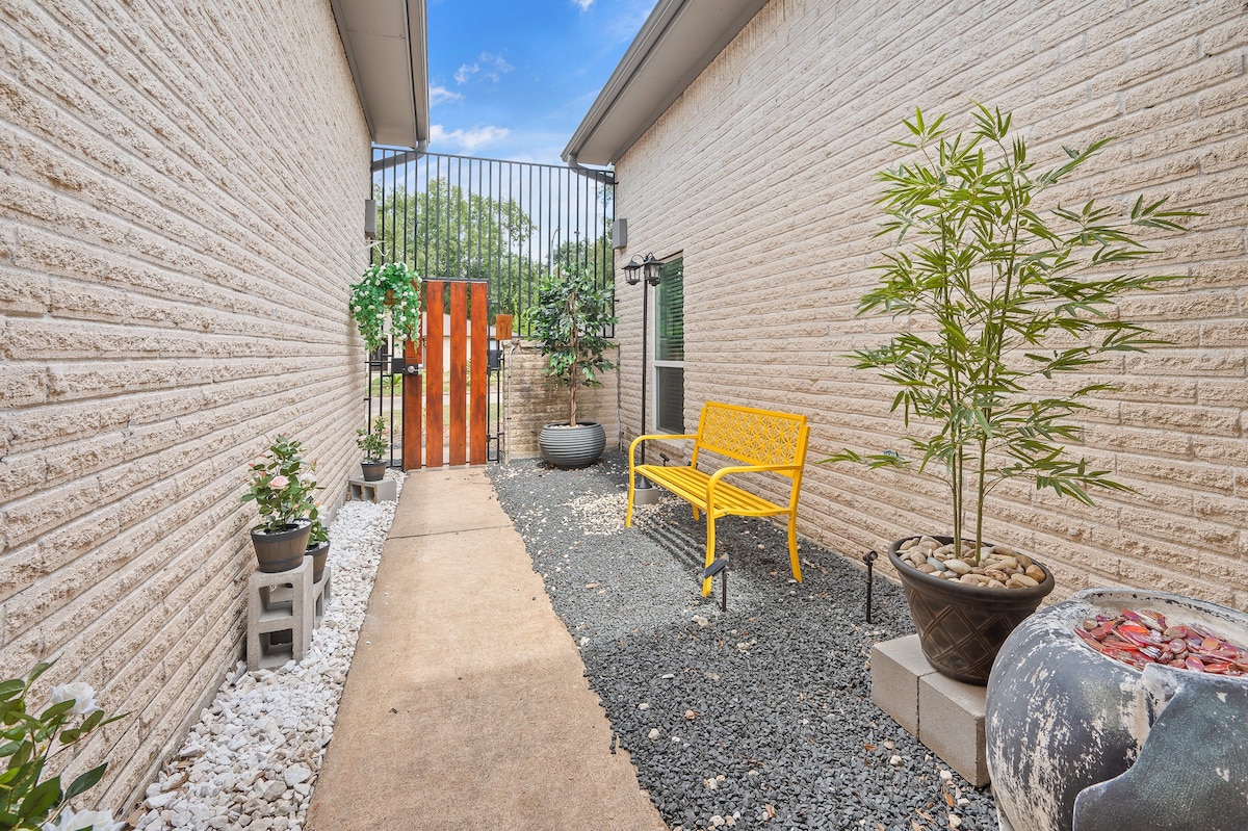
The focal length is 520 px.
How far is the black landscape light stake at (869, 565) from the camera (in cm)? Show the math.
Endpoints: (873, 550), (865, 622)
Real span ≈ 31.7 cm
Span in the image = √((873 - 865)² + (622 - 550)²) = 72 px
Distance from the camera = focal length × real span / span in the image = 520 × 31.7 / 72 = 228.9 cm
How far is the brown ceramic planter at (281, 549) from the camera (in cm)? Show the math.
Endpoints: (250, 537), (311, 524)
Real span ≈ 23.8 cm
Span in the image = √((311 - 250)² + (537 - 524)²) = 62 px
Distance from the camera = focal length × real span / span in the image = 520 × 23.8 / 62 = 199.6 cm
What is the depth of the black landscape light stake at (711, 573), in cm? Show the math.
Endpoints: (725, 554), (722, 611)
Real span ≈ 26.9 cm
Span in the image = √((725 - 722)² + (611 - 554)²) = 57 px
Distance from the camera = focal length × real span / span in the image = 520 × 26.9 / 57 = 245.4 cm
